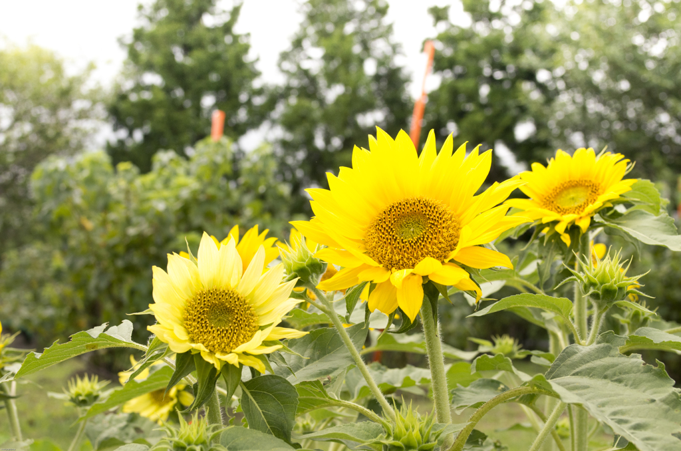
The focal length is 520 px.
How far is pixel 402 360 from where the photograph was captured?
4.38 meters

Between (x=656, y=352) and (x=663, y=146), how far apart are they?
6.33m

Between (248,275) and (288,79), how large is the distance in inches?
524

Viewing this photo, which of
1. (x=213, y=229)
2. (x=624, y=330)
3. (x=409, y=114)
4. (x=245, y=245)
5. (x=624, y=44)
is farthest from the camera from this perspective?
(x=409, y=114)

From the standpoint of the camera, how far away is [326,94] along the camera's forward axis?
505 inches

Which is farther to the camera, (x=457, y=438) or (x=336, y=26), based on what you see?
(x=336, y=26)

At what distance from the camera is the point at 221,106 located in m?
12.9

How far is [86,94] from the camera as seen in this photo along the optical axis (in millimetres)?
10727

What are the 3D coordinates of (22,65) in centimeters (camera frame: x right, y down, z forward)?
(-601, -303, 986)

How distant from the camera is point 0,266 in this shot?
27.3 ft

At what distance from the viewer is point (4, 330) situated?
233 inches

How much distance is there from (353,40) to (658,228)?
12.2 m

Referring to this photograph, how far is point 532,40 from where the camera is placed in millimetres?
10836

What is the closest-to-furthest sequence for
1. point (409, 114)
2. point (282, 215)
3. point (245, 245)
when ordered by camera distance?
point (245, 245)
point (282, 215)
point (409, 114)

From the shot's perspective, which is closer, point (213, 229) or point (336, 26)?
point (213, 229)

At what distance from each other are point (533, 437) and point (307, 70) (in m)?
12.0

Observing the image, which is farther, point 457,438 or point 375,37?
point 375,37

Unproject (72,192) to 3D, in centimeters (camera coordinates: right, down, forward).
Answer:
(-217, -27, 422)

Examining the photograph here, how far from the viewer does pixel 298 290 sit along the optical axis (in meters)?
0.69

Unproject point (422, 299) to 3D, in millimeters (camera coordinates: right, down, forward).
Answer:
(75, 67, 473)

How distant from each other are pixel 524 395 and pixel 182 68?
13.8m

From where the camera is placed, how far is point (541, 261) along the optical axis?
738 millimetres

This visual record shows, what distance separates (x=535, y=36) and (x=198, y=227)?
9033mm
